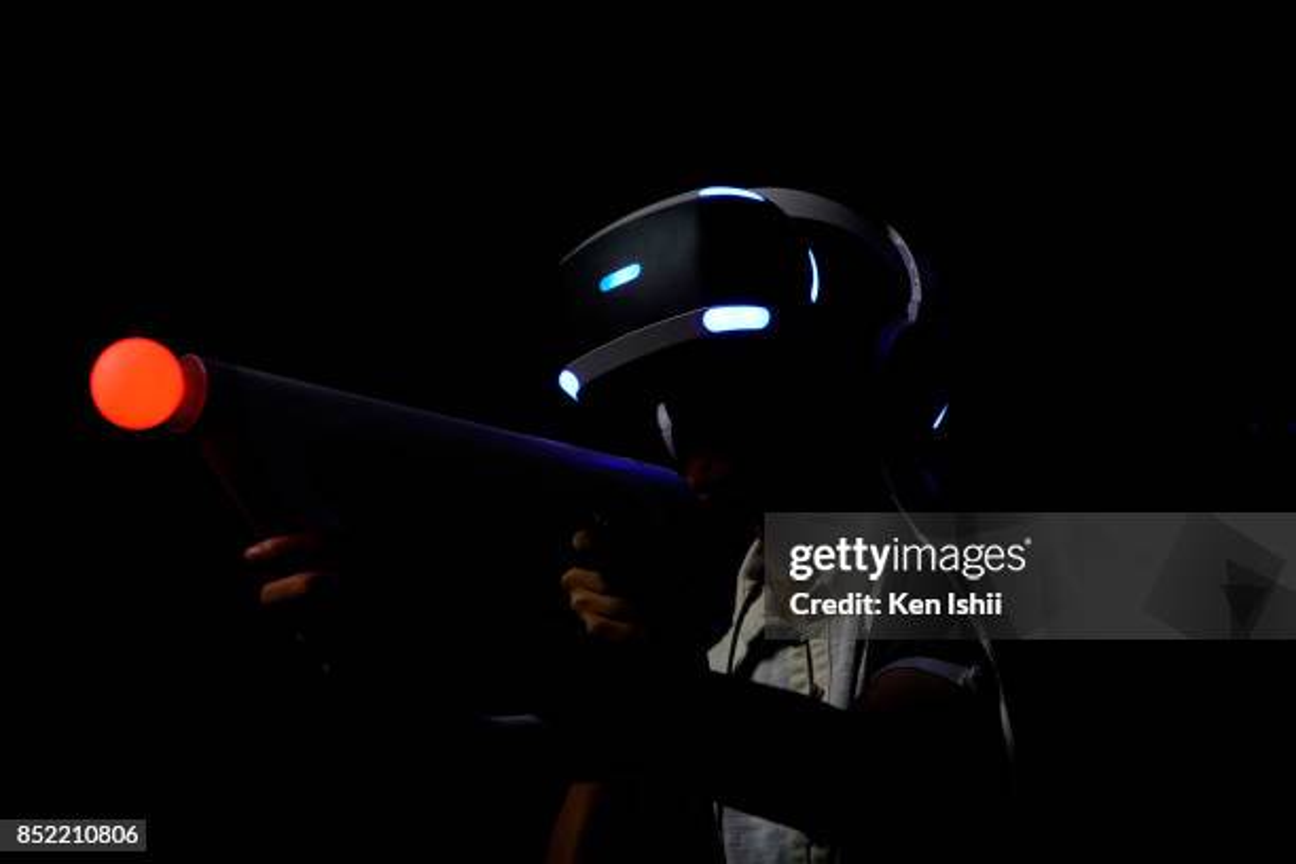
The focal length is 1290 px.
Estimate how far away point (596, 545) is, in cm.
72.8
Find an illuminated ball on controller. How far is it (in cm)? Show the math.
Position in the image: (136, 384)
Edges: (92, 369), (183, 399)
Apparent size = √((183 − 92)² + (399 − 369)²) = 96 px
Actual size ≈ 4.8 cm
Distance from the camera = focal length × actual size ÷ apparent size = 1290 × 4.8 ÷ 96 = 64.5 cm
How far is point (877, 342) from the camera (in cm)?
90.3
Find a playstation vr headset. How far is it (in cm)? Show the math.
Position in the image: (752, 314)
Edges: (566, 301), (939, 327)
Apparent size = √((939 − 566)² + (327 − 301)²) = 374 px
Actual size ≈ 25.4 cm
Distance from the camera = focal length × actual size ÷ apparent size = 1290 × 25.4 ÷ 374 = 87.6 cm
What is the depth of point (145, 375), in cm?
64.2
